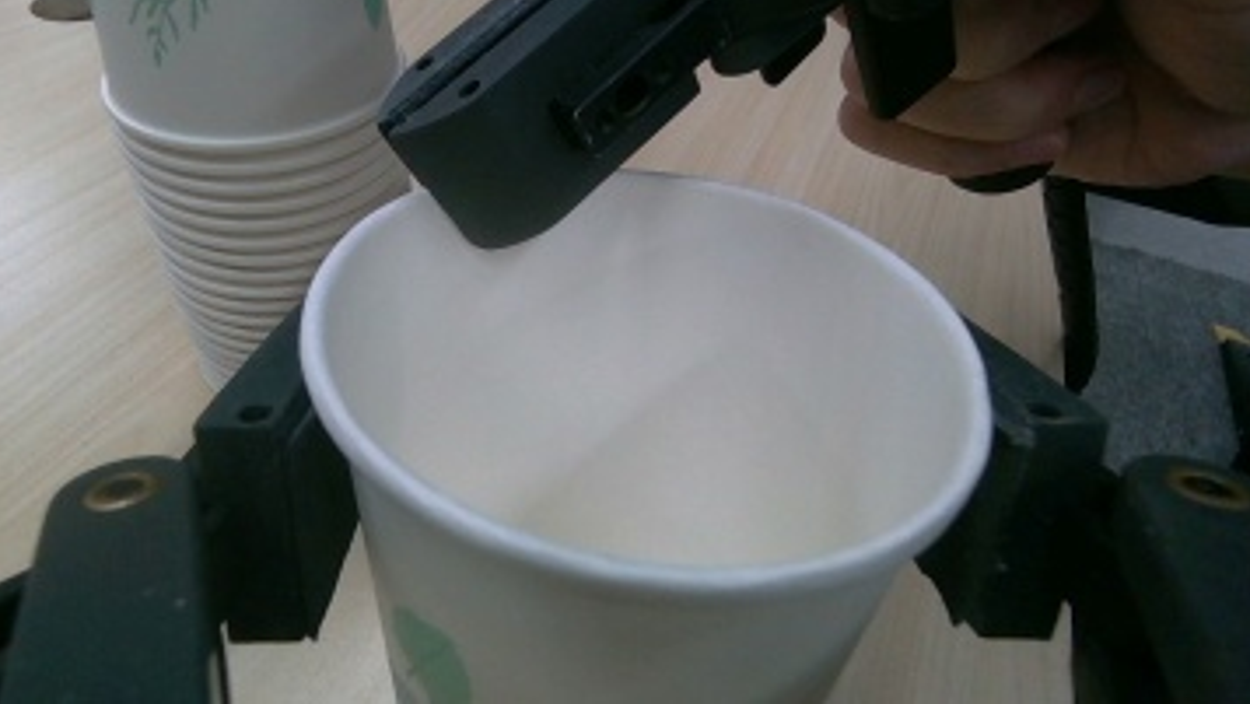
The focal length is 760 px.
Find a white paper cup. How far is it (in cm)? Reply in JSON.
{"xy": [674, 390], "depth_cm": 10.1}
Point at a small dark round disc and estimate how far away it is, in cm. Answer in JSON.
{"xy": [64, 5], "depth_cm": 42.5}
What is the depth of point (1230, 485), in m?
0.062
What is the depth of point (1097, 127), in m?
0.162
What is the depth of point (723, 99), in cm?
40.3
